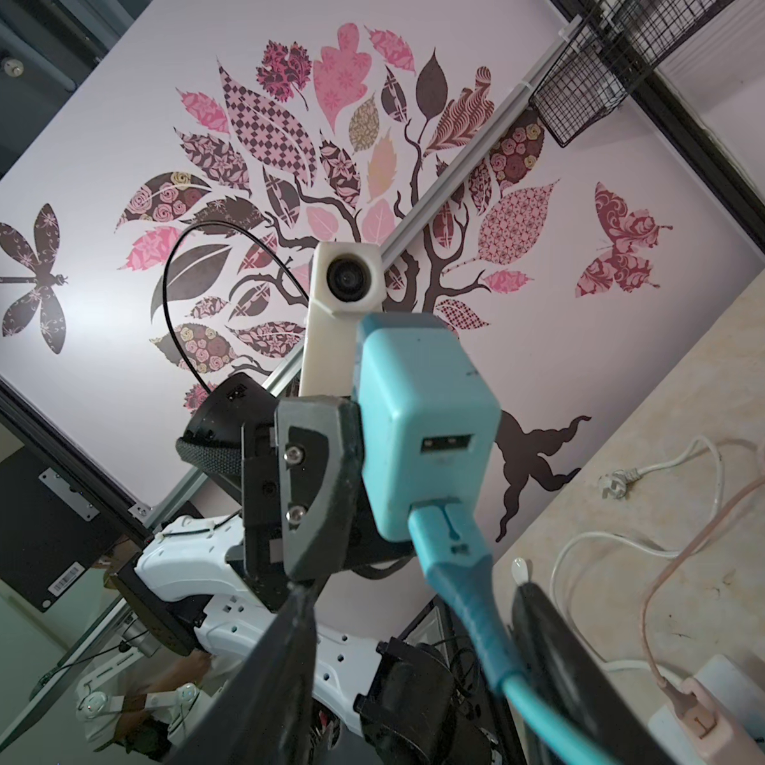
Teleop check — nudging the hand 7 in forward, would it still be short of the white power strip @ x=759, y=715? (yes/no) no
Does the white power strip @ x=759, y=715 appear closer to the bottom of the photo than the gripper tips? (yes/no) Yes.
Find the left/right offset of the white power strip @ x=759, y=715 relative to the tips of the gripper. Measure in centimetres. My estimate is 22.1 cm to the right.
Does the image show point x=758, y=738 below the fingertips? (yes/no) Yes.
